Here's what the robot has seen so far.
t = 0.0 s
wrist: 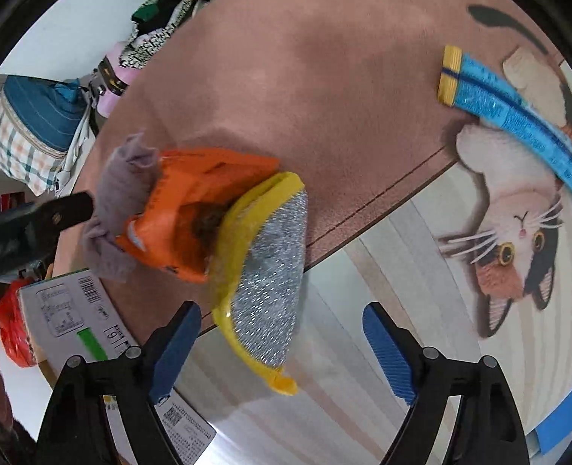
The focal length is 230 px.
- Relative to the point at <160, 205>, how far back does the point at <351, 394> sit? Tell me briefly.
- It's 4 centimeters deeper.
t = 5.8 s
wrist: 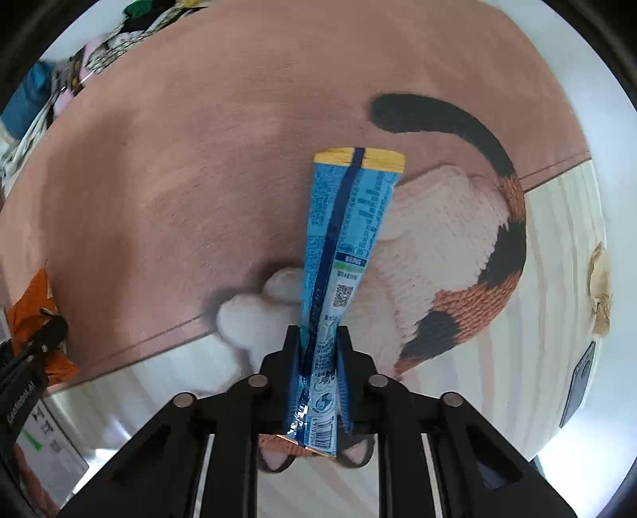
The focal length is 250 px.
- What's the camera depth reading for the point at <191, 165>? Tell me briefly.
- I'd estimate 12 centimeters.
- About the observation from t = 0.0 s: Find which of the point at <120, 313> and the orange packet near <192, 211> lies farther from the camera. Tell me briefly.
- The point at <120, 313> sits farther back.
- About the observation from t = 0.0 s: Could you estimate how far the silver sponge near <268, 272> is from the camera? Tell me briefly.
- The camera is 12 centimeters from the silver sponge near <268, 272>.
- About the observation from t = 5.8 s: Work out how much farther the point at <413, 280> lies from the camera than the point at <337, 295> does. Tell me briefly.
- It's 4 centimeters deeper.
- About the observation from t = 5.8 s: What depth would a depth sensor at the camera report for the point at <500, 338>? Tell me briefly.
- Approximately 16 centimeters.
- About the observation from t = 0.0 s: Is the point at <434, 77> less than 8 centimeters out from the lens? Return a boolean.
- False
